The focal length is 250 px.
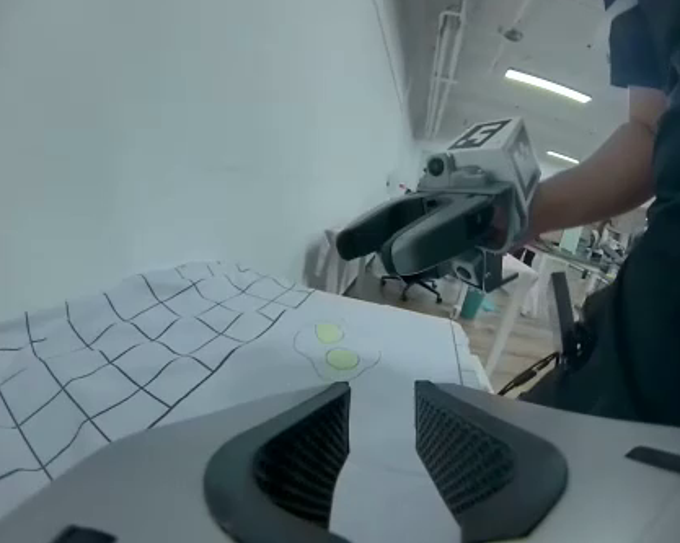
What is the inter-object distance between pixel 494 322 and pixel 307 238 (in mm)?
1940

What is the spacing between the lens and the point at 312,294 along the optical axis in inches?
20.41

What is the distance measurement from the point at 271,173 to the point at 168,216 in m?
0.395

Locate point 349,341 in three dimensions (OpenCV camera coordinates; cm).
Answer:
(1.4, 10.9, 37.6)

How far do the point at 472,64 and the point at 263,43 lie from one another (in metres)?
4.819

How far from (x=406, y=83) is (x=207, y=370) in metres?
3.898

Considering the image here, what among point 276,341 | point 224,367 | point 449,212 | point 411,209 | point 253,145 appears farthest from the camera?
point 253,145

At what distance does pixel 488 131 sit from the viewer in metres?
0.185

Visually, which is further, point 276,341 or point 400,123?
point 400,123

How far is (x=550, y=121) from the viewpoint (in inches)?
155.58

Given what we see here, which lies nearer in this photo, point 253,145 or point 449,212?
point 449,212

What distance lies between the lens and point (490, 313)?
7.245 feet

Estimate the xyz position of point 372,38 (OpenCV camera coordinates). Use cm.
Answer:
(14.6, -149.2, 119.7)

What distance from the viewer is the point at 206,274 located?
1.555ft

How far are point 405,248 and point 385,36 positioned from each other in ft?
7.157

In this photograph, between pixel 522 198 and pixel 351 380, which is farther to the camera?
pixel 351 380

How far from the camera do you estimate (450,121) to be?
4930 millimetres

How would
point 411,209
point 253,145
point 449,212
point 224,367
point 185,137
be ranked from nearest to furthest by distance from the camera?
point 449,212 < point 411,209 < point 224,367 < point 185,137 < point 253,145

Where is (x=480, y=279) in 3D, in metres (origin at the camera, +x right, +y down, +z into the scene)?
(0.135, 0.009, 0.214)

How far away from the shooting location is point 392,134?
2.700m

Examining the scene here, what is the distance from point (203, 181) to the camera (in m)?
0.521

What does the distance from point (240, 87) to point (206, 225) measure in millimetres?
355

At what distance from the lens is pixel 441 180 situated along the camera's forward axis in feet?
0.686
